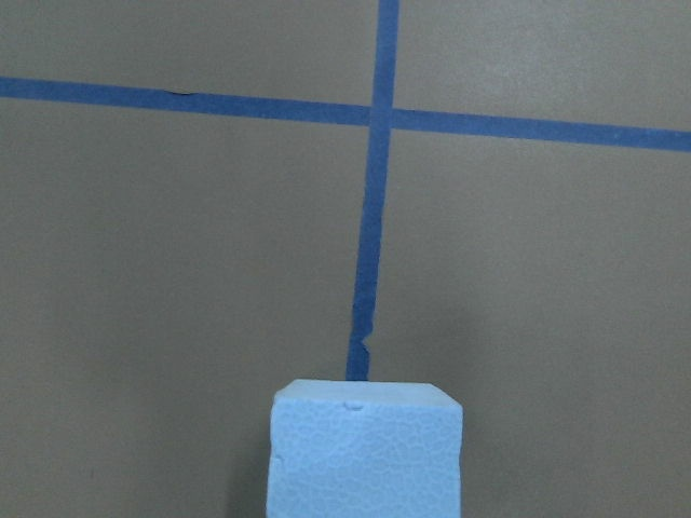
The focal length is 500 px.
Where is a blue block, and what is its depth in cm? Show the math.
Location: (363, 448)
Opposite edges: (272, 448), (459, 453)
Size in pixels = sqrt((459 - 272)**2 + (453 - 448)**2) = 187 px
True size ~ 5.5 cm
Distance = focal length * true size / size in pixels = 500 * 5.5 / 187 = 14.7 cm
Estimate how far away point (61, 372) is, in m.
0.213
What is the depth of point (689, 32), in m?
0.232
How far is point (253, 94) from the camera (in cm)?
22.9
